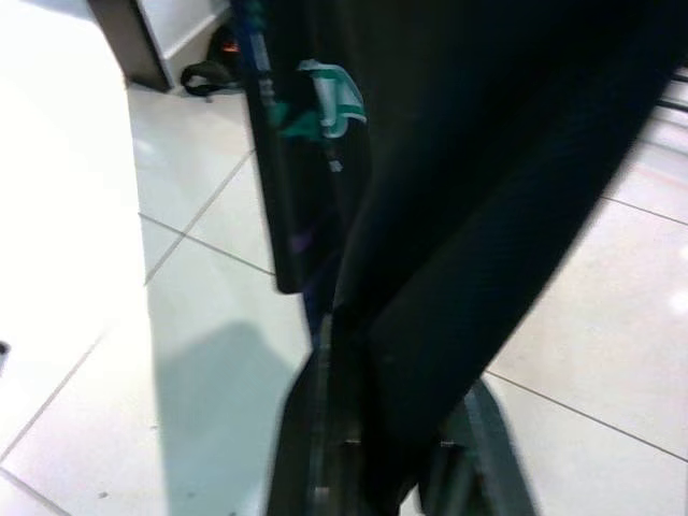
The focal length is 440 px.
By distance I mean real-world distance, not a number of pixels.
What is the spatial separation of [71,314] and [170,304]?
8.05 inches

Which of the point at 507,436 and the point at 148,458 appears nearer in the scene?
the point at 507,436

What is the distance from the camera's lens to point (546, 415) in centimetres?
81.9

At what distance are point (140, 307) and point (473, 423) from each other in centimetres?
96.5

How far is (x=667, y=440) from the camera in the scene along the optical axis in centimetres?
79.8

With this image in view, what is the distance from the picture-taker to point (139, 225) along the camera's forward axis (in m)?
1.024

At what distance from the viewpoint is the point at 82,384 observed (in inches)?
32.91

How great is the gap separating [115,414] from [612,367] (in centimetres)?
96.5

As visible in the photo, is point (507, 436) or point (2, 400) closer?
point (507, 436)

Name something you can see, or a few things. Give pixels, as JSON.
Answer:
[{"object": "black cloth", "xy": [485, 194]}]

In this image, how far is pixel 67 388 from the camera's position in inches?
32.72

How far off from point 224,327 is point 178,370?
11.7cm

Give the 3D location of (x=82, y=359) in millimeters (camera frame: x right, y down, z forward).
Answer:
(-526, 212, 860)

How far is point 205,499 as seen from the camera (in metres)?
0.742

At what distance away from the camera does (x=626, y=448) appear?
791 mm

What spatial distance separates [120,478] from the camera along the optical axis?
0.754 m

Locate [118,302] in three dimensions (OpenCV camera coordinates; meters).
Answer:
(-0.484, 0.105, 0.920)
